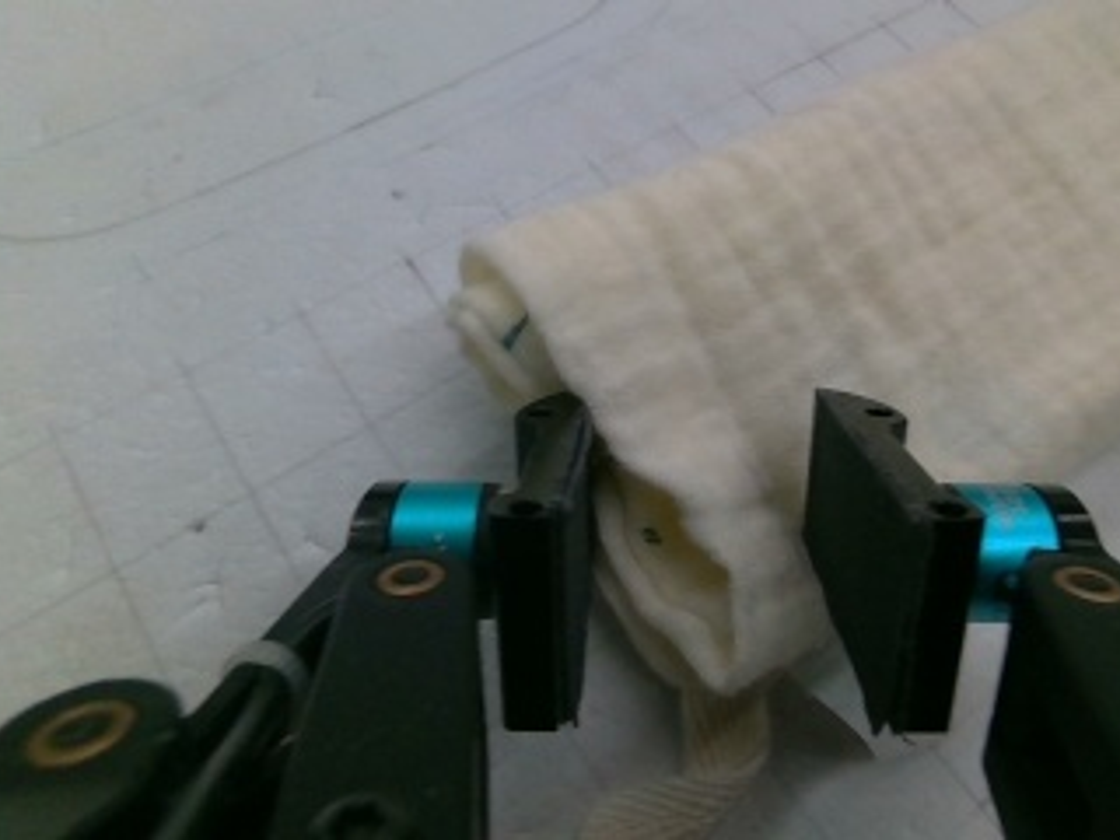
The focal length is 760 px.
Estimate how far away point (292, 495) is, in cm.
11.2
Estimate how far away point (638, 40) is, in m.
0.159
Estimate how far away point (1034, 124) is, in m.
0.138
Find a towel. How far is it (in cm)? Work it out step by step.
Position in the image: (1009, 239)
Opposite edges: (862, 81), (1079, 457)
Span in pixels = sqrt((1079 - 862)^2 + (457 - 81)^2) = 434 px
Actual span ≈ 7.4 cm
Depth = focal length * actual span / span in pixels = 760 * 7.4 / 434 = 13.0 cm
